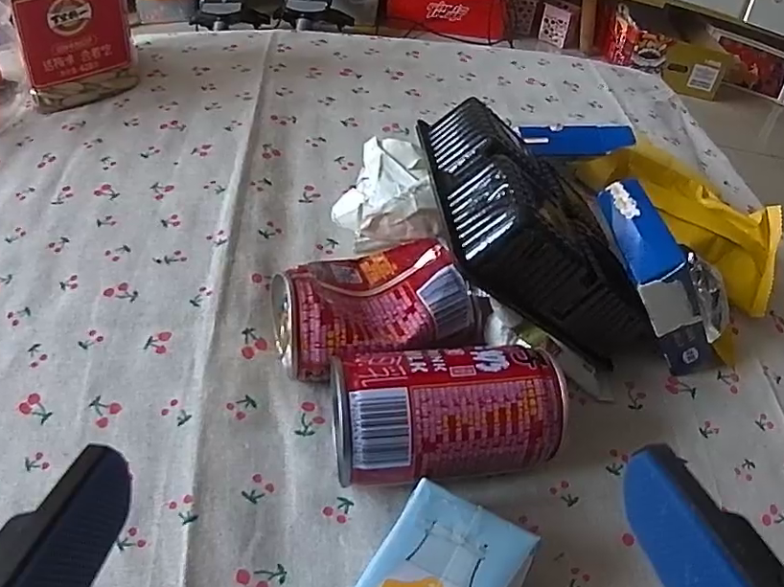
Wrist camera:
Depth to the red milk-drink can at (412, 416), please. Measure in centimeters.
It's roughly 20.2 cm from the lens.
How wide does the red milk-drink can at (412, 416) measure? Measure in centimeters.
Looks like 4.8 cm.
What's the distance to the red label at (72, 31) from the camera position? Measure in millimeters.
The red label at (72, 31) sits about 356 mm away.
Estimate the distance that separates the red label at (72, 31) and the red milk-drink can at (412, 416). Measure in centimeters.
About 35.9 cm, straight-line.
